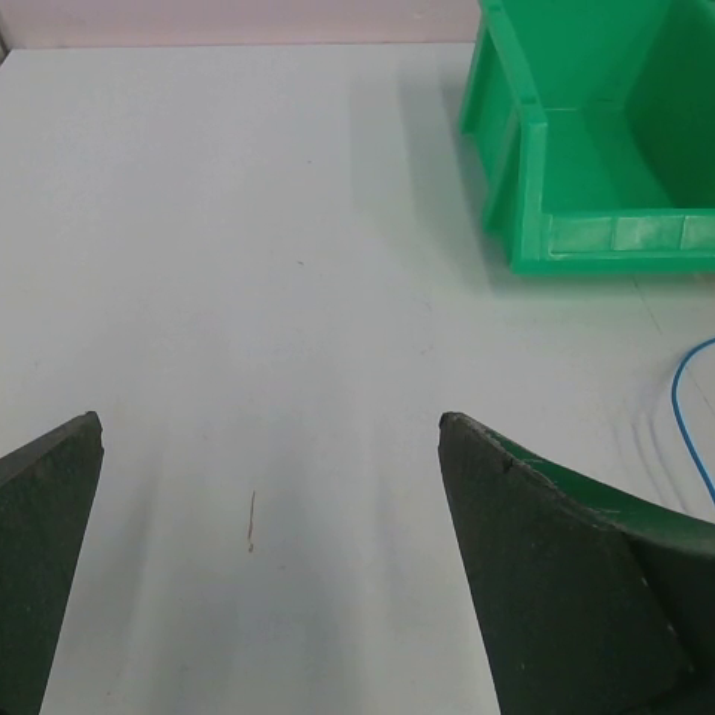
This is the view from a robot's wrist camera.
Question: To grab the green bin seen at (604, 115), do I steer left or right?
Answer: Right!

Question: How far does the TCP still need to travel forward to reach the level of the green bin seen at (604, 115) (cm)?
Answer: About 28.3 cm, forward only.

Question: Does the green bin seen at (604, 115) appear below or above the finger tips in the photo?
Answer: In the photo, the green bin seen at (604, 115) is above the finger tips.

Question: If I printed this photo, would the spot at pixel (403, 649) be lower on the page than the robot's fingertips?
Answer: Yes.

